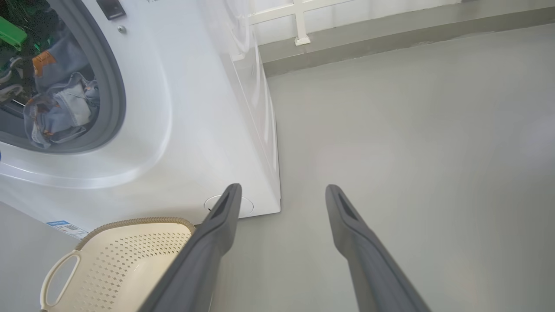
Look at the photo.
grey rubber gasket position in the image:
column 117, row 86
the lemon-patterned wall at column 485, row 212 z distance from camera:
not found
the clothes at column 60, row 108 camera range:
0.290 m
